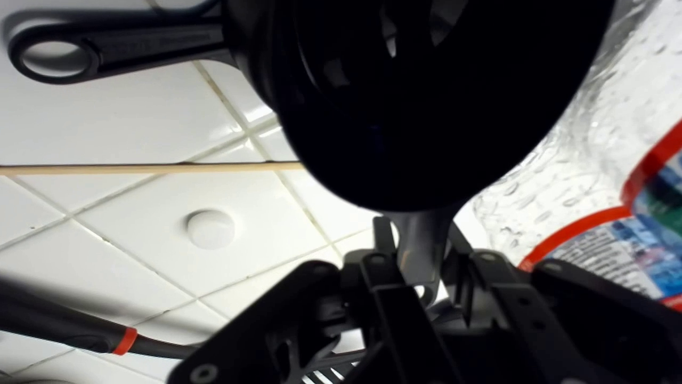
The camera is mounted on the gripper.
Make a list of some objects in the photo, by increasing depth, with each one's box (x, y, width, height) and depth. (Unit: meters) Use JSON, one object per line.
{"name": "black utensil handle", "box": [9, 17, 226, 67], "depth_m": 0.154}
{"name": "black utensil handle", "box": [0, 282, 136, 72], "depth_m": 0.236}
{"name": "white round cap", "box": [187, 211, 48, 39], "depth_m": 0.238}

